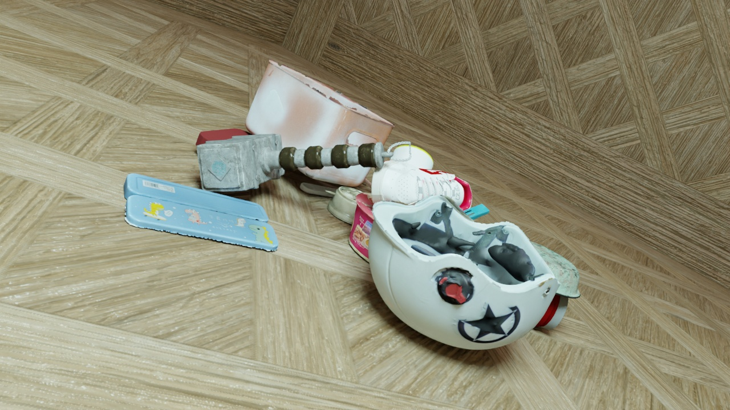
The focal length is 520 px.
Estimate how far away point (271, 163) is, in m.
0.806
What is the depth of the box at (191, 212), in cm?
73.6
